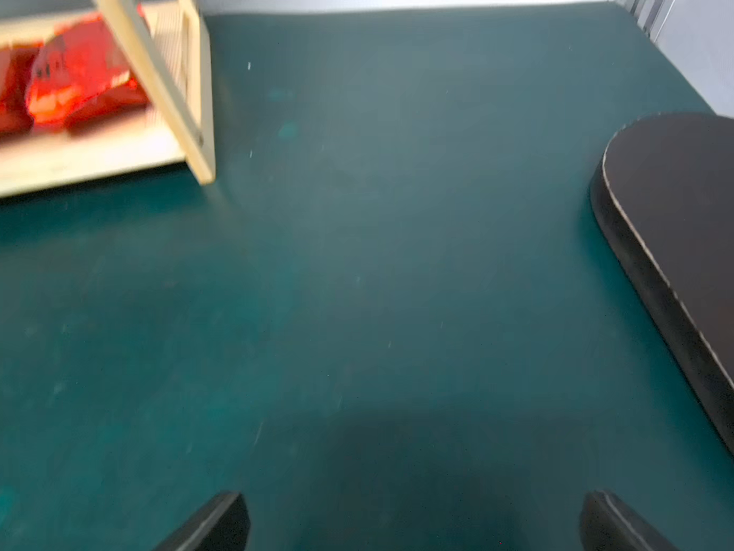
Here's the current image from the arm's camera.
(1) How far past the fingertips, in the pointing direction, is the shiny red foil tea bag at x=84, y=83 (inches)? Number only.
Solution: 7.1
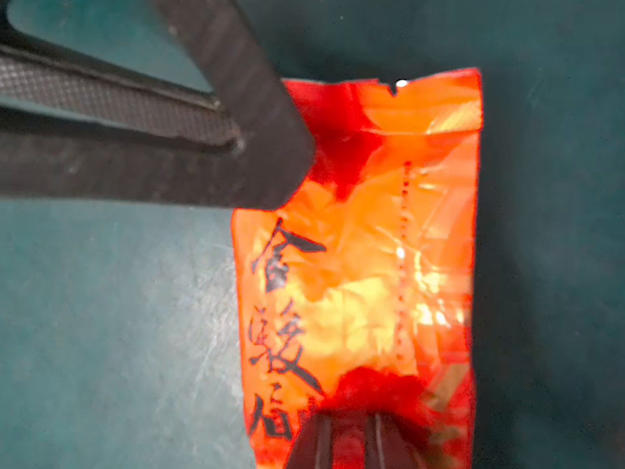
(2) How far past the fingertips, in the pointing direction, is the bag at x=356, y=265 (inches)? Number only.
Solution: 0.6
